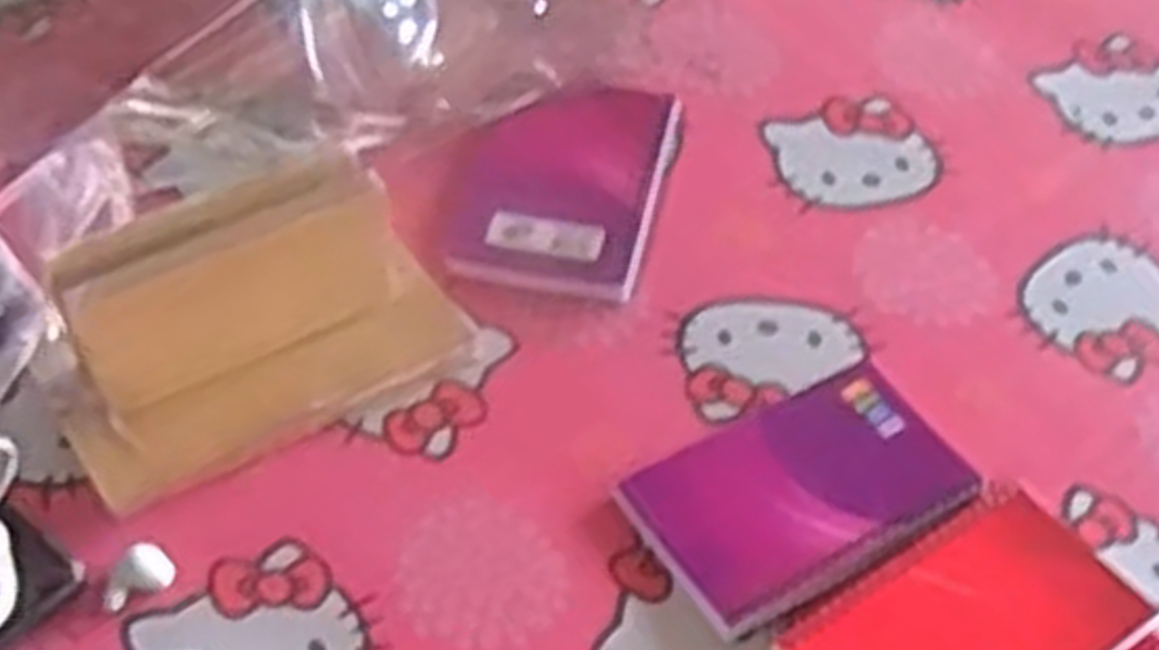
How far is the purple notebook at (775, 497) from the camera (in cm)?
63.0
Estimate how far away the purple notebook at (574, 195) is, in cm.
71.9
